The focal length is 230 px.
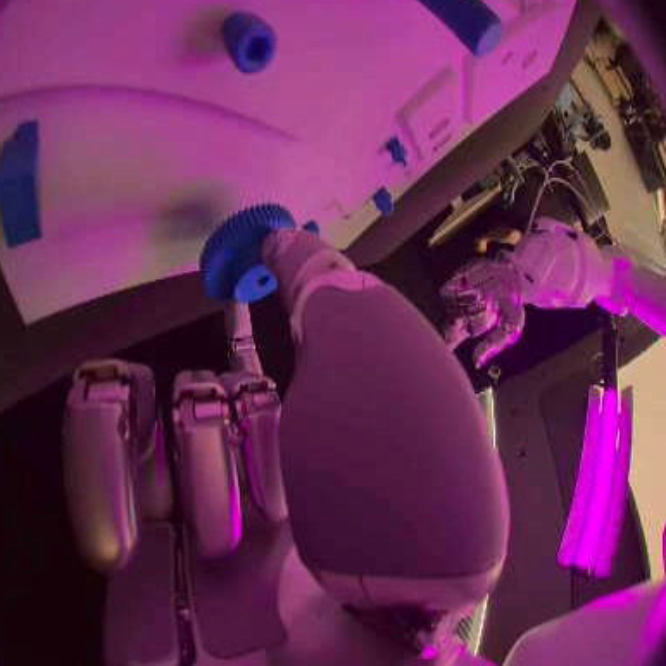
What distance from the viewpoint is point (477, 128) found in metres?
0.231

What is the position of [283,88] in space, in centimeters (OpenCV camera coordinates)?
(-1.7, -8.0, 7.4)

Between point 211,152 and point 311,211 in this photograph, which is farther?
point 311,211

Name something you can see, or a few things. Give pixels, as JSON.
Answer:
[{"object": "board", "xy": [118, 142]}]

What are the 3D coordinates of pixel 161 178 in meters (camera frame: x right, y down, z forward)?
(-0.076, -0.059, 0.078)

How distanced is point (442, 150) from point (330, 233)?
0.166 metres

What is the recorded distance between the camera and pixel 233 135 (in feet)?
0.291

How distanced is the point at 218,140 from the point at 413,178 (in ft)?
0.876

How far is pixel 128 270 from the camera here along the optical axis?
0.103 meters

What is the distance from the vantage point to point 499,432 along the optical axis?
1.868 metres

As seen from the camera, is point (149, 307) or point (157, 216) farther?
point (149, 307)

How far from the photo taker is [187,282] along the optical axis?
16.8 cm

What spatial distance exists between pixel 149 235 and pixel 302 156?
101 mm

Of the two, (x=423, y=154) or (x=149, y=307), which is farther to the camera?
(x=423, y=154)

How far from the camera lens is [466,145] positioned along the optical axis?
0.884 ft

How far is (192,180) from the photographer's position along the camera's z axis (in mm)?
93

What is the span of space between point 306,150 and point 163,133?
90mm

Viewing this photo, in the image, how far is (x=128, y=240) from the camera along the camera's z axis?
8.8 cm
